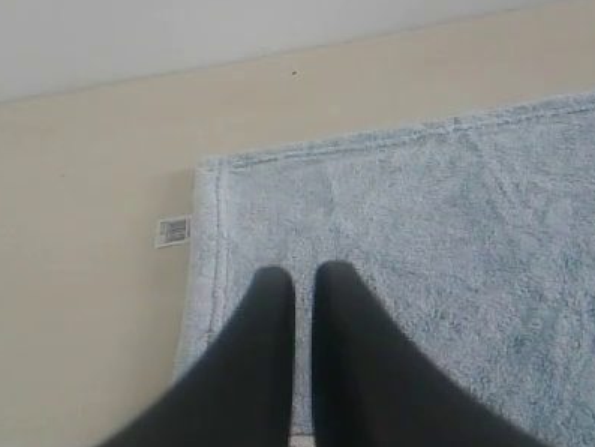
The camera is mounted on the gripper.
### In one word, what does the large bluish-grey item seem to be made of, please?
Fabric

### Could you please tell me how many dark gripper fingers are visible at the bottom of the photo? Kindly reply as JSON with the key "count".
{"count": 2}

### In this picture, how far from the camera is the towel near (544, 278)?
370 mm

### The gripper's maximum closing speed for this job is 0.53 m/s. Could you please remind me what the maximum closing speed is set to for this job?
It is 0.53 m/s.

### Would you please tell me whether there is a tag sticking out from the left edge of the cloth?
Yes, a small tag sticks out from its left edge.

